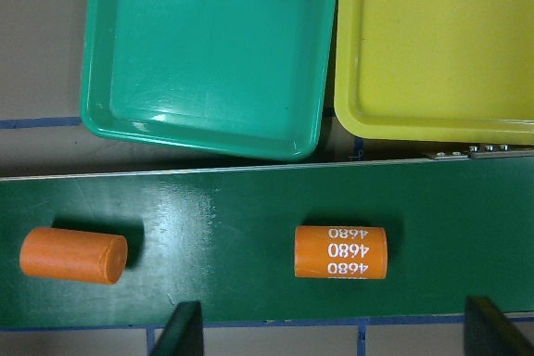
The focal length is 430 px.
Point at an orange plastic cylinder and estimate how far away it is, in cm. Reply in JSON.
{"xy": [328, 252], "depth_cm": 38.3}
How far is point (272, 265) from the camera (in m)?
0.41
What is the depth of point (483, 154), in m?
0.40
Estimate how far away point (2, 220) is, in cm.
41.4
